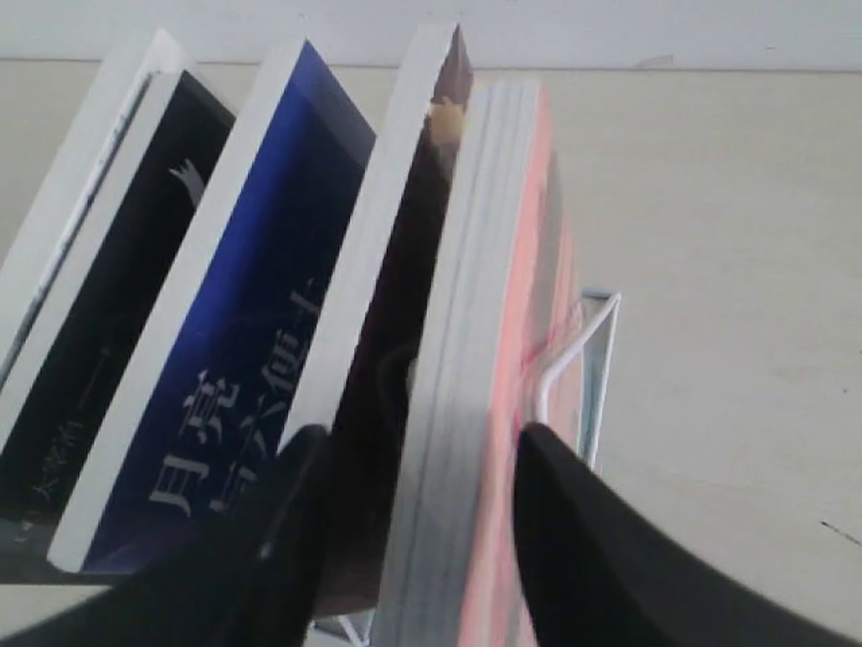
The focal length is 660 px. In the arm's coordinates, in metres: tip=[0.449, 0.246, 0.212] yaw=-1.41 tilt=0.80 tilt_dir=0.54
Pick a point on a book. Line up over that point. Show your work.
Book: at (193, 423)
Where the gripper would land: (425, 471)
Error right in the picture ≈ -0.068 m
Error up in the picture ≈ 0.016 m
Picture right, in the arm's axes = (cos(yaw), sin(yaw)) = (cos(-1.41), sin(-1.41)) = (0.160, -0.987)
Picture up, in the arm's axes = (-sin(yaw), cos(yaw)) = (0.987, 0.160)
Move = error right × picture right + error up × picture up = -0.068 × (0.160, -0.987) + 0.016 × (0.987, 0.160) = (0.005, 0.070) m
Target = tip + move = (0.449, 0.246) + (0.005, 0.070) = (0.454, 0.316) m
Distance to move = √(0.005² + 0.070²) = 0.070 m
Lined up before the move (within 0.02 m)? 0.070 ≥ 0.02, so no
